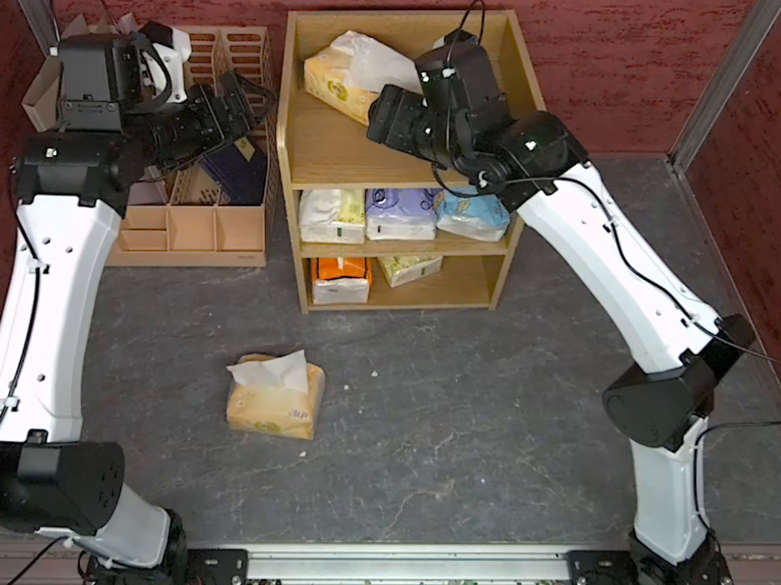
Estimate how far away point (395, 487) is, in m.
0.83
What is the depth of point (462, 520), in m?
0.81
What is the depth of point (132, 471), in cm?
84.3
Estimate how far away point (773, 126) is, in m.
1.00
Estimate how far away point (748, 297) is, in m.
1.07
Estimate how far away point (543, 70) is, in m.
1.13
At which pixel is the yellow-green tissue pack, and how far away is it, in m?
(327, 214), 0.839 m
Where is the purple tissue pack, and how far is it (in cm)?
(393, 214), 85.4 cm
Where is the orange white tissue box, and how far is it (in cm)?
(338, 281), 94.3 cm
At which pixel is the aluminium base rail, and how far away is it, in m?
(12, 581), 0.448 m
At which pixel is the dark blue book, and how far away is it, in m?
(240, 180), 1.085 m
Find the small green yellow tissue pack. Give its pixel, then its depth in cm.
(418, 267), 98.9 cm
